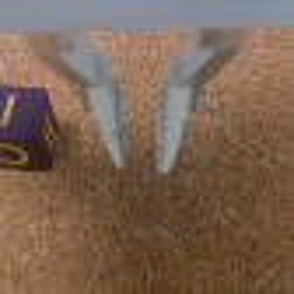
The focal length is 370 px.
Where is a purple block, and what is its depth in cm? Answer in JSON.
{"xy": [29, 127], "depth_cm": 19.3}
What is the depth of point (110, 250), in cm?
19.8
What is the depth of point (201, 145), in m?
0.234
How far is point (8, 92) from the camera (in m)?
0.201
